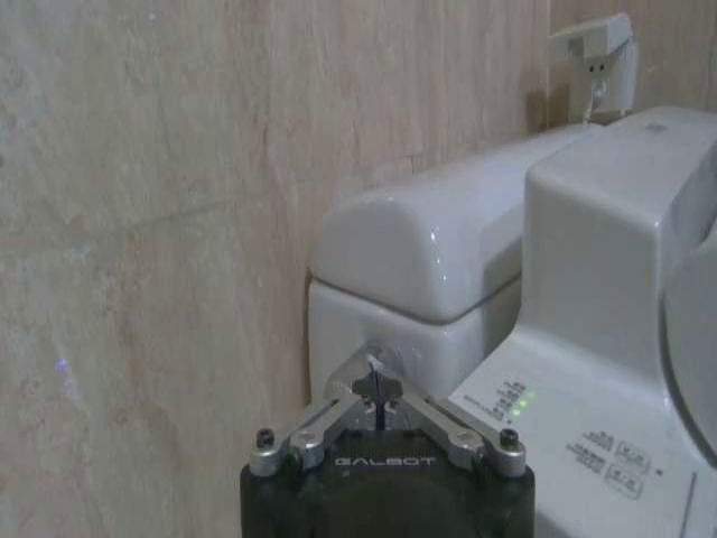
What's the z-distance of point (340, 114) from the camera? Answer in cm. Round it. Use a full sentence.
Seen from the camera, point (340, 114) lies at a depth of 37 cm.
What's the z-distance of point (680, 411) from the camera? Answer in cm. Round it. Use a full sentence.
Seen from the camera, point (680, 411) lies at a depth of 18 cm.
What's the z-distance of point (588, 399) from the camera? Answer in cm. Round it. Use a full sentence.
Seen from the camera, point (588, 399) lies at a depth of 19 cm.
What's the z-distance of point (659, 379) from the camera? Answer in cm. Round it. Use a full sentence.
Seen from the camera, point (659, 379) lies at a depth of 18 cm.
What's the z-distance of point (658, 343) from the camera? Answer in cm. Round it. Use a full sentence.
Seen from the camera, point (658, 343) lies at a depth of 18 cm.
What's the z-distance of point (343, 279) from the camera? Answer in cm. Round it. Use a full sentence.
Seen from the camera, point (343, 279) lies at a depth of 31 cm.
